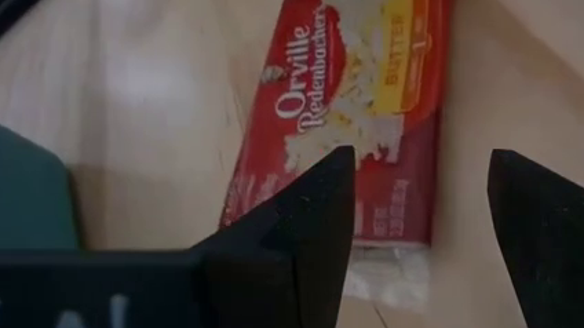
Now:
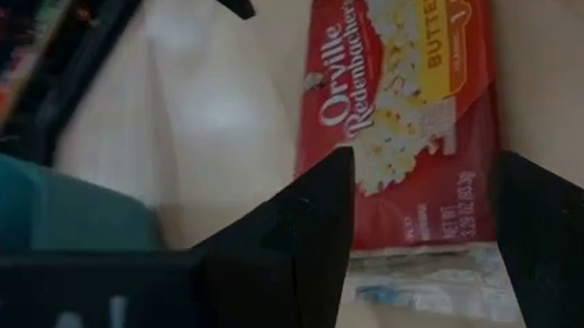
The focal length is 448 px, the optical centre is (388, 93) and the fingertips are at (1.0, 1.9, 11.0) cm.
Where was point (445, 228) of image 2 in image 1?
[376, 227]
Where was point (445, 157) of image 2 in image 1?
[387, 165]
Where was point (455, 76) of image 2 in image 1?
[407, 96]
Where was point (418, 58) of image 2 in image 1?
[377, 74]
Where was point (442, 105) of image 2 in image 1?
[391, 119]
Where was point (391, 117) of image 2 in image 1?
[343, 121]
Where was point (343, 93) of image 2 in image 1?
[301, 90]
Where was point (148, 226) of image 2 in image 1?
[64, 185]
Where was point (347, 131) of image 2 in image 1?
[299, 126]
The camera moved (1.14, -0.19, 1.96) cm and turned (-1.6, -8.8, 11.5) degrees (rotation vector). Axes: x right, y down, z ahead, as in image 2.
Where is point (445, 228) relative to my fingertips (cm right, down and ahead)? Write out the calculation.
In image 1: (376, 227)
Lens distortion: small
Corrected for the turn = (376, 227) rotated by (1.6, 8.8, -11.5) degrees = (470, 208)
Disparity in x = 470 - 445 = 25 px
Pixels from centre = 470 - 388 = 82 px
Depth = (focal length × move right - pixels from centre × move ahead) / disparity = (448 × 1.14 - 82 × 1.96) / 25 = (510.72 - 160.72) / 25 = 350 / 25 = 14.0 cm
Right of the camera = (x - centre x) × depth / focal length = (445 - 388) × 14.0 / 448 = 1.8 cm
Down from the camera = (y - centre y) × depth / focal length = (228 - 93) × 14.0 / 448 = 4.2 cm
From the fingertips = (right, down, depth) - fingertips = (1.8, 4.2, 14.0) - (1.0, 1.9, 11.0) = (0.8, 2.3, 3.0) cm
Would closing now pinch that exact spot? no
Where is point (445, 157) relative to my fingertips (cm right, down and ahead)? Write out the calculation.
In image 1: (387, 165)
Lens distortion: small
Corrected for the turn = (387, 165) rotated by (1.6, 8.8, -11.5) degrees = (469, 145)
Disparity in x = 469 - 445 = 24 px
Pixels from centre = 469 - 388 = 81 px
Depth = (focal length × move right - pixels from centre × move ahead) / disparity = (448 × 1.14 - 81 × 1.96) / 24 = (510.72 - 158.76) / 24 = 351.96 / 24 = 14.7 cm
Right of the camera = (x - centre x) × depth / focal length = (445 - 388) × 14.7 / 448 = 1.9 cm
Down from the camera = (y - centre y) × depth / focal length = (157 - 93) × 14.7 / 448 = 2.1 cm
From the fingertips = (right, down, depth) - fingertips = (1.9, 2.1, 14.7) - (1.0, 1.9, 11.0) = (0.9, 0.2, 3.7) cm
Would closing now pinch that exact spot? no
